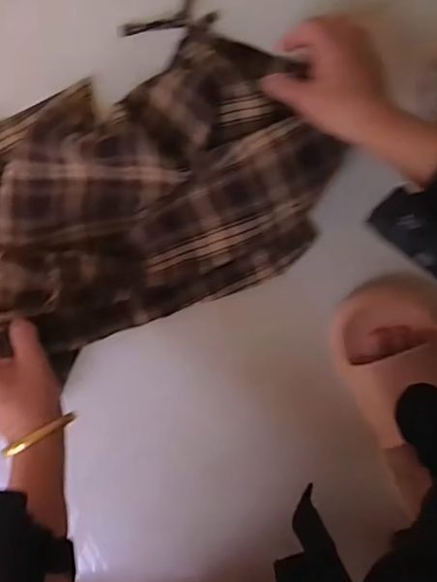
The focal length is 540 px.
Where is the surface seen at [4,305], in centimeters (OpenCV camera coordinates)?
(-19.8, 1.2, 49.0)

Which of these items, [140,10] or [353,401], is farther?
[140,10]

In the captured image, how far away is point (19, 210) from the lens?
49.0 cm

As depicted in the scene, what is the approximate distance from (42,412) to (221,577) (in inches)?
11.43

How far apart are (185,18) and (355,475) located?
1.506 ft

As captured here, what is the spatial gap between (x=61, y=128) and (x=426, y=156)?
30.6 cm

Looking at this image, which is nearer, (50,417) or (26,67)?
(50,417)

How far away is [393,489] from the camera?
1.738 feet

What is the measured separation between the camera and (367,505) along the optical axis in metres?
0.54

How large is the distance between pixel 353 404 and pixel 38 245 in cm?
33.9

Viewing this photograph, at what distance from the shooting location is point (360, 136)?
393 mm

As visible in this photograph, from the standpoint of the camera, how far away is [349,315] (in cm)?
53.5

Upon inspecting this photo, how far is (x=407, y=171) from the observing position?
372 millimetres

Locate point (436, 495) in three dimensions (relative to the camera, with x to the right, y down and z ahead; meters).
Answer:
(0.147, 0.138, 0.397)

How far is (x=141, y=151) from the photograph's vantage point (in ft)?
1.52

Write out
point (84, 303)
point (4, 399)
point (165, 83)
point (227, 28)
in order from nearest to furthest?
1. point (4, 399)
2. point (165, 83)
3. point (84, 303)
4. point (227, 28)

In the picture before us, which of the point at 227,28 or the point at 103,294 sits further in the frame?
the point at 227,28

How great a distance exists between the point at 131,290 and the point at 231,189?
5.48 inches

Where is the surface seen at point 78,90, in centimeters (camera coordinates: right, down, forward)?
(-13.1, -18.9, 48.8)

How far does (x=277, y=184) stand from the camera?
473 mm

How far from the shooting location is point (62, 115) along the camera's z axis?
477mm

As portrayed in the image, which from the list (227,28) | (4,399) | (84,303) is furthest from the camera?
(227,28)

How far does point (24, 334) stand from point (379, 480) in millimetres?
354
